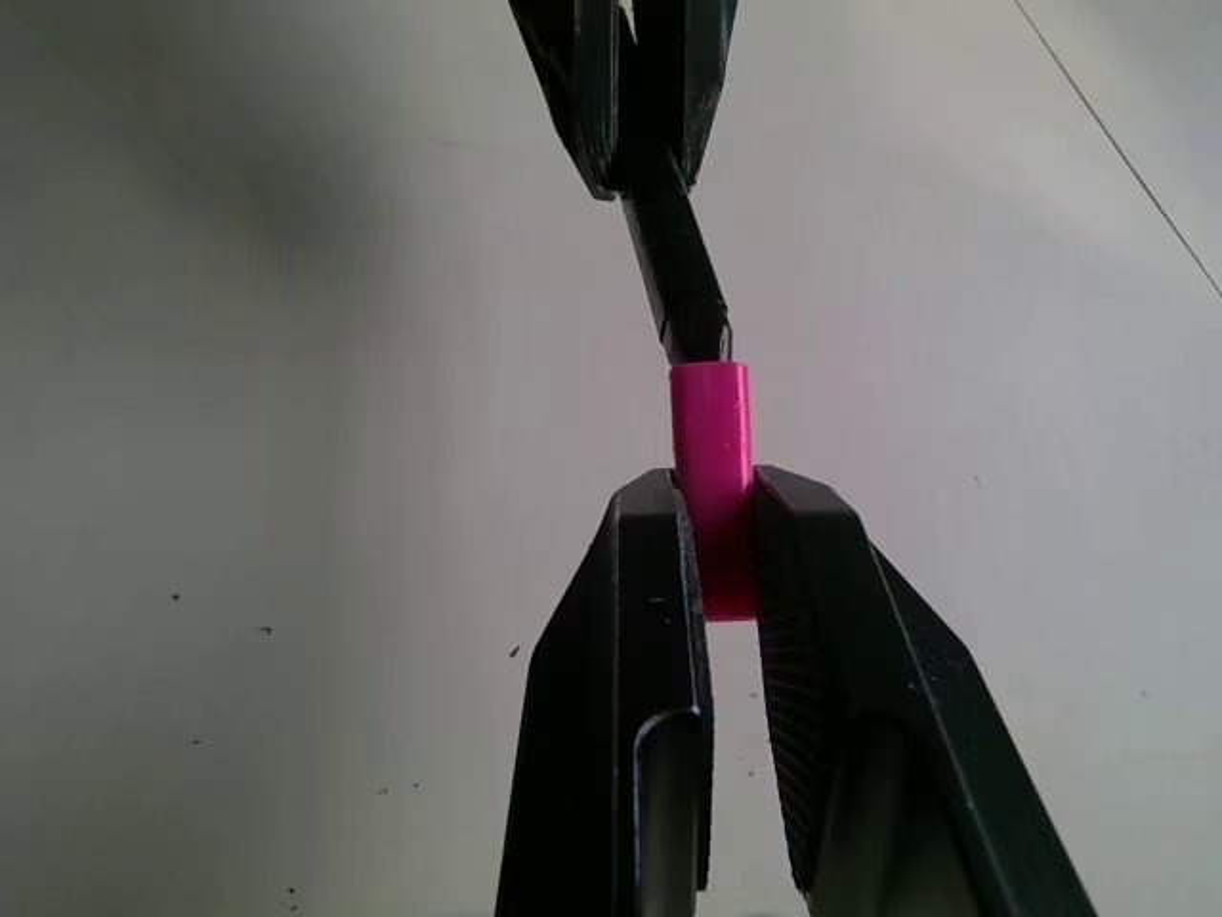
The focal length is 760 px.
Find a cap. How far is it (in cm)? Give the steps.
Location: (711, 459)
Endpoints: (709, 361), (723, 619)
Apparent size = sqrt((723 - 709)**2 + (619 - 361)**2) = 258 px
Physical size ~ 3.2 cm
Depth = focal length * physical size / apparent size = 760 * 3.2 / 258 = 9.4 cm
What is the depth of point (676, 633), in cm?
6.4
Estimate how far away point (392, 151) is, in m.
0.220
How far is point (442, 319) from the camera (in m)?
0.191
